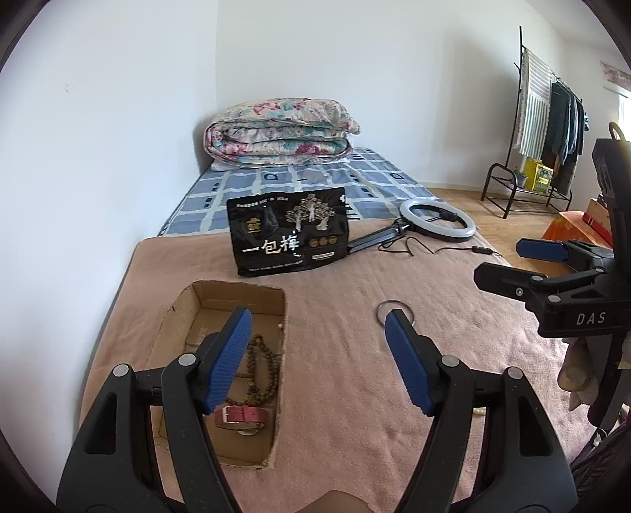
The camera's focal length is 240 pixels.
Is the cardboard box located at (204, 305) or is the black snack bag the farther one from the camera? The black snack bag.
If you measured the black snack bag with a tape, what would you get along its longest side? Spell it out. Twenty-three centimetres.
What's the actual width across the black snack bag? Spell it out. Sixteen centimetres.
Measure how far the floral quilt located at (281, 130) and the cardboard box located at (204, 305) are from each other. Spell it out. Ninety-two centimetres.
